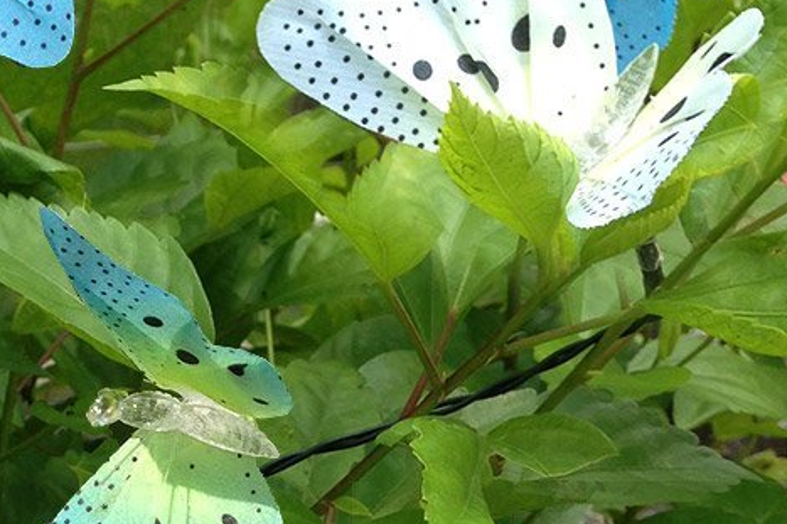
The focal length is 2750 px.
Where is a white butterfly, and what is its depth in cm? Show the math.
Pixel: (504, 68)
Endpoints: (262, 17), (717, 108)
Apparent size = sqrt((717 - 262)**2 + (108 - 17)**2) = 464 px
Physical size ~ 8.5 cm
Depth = focal length * physical size / apparent size = 2750 * 8.5 / 464 = 50.4 cm
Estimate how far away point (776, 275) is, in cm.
51.8
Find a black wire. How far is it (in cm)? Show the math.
Pixel: (452, 403)
Endpoints: (263, 474), (654, 319)
Apparent size = sqrt((654 - 263)**2 + (474 - 319)**2) = 421 px
Physical size ~ 8.2 cm
Depth = focal length * physical size / apparent size = 2750 * 8.2 / 421 = 53.6 cm
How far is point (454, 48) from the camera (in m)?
0.502
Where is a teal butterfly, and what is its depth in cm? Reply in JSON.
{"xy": [144, 497], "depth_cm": 45.7}
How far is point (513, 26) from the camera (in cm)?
50.3
